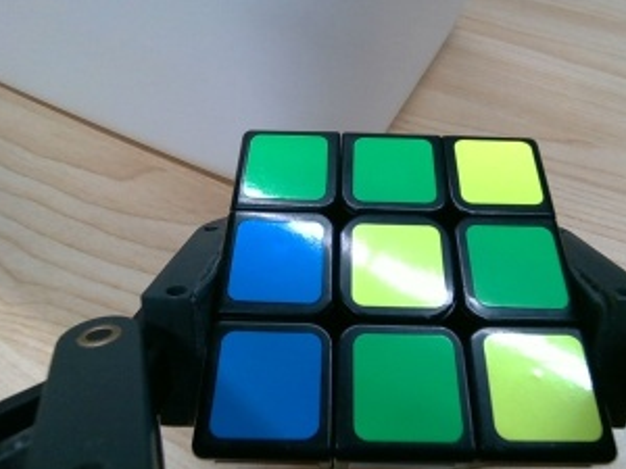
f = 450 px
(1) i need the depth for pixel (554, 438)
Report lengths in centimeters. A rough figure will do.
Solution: Roughly 6 centimeters from the viewpoint.
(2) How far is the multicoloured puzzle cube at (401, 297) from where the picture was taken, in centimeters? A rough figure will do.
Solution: Around 8 centimeters.
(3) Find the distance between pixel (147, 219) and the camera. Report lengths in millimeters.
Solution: Roughly 186 millimeters.
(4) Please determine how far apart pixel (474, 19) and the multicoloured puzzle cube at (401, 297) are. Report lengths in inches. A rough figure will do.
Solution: Just about 9 inches.
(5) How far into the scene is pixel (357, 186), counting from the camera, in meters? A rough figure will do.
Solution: About 0.09 meters from the camera.
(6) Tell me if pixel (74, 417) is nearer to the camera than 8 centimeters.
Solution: yes
